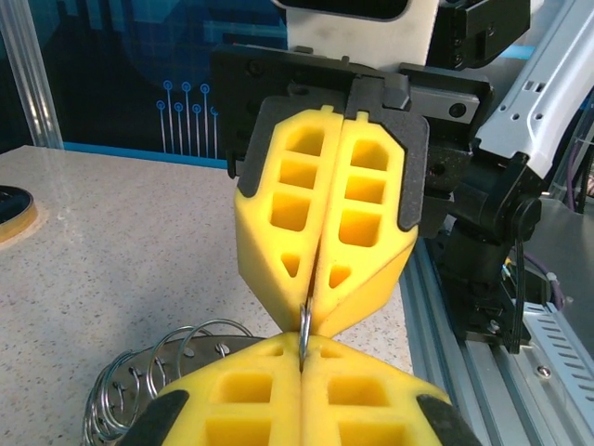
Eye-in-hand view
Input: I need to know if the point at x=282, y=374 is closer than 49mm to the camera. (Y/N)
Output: N
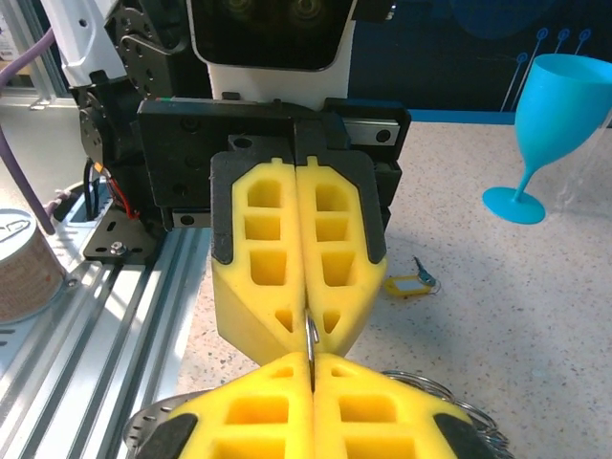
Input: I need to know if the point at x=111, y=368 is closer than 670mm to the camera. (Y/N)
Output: Y
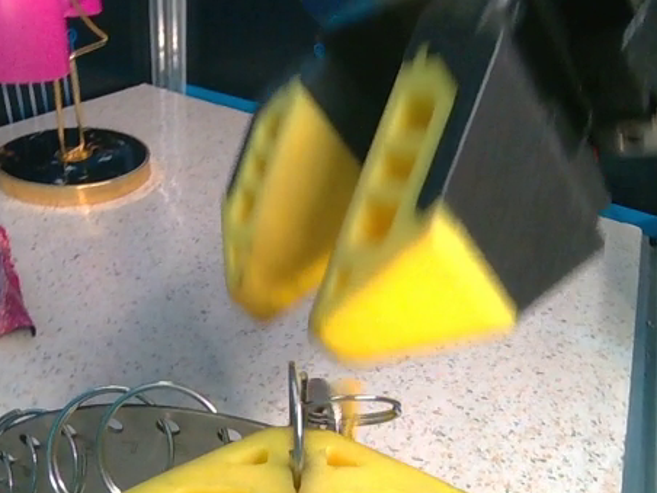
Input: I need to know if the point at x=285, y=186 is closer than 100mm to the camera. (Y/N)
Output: N
